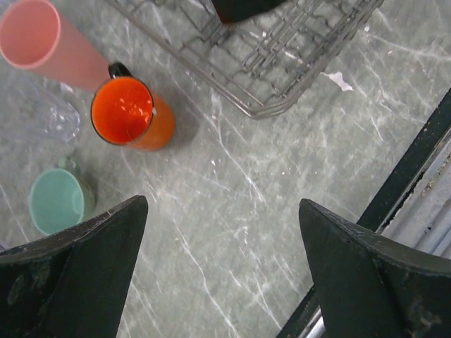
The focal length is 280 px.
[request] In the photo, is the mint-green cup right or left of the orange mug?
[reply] left
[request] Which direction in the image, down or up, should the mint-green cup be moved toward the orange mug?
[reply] up
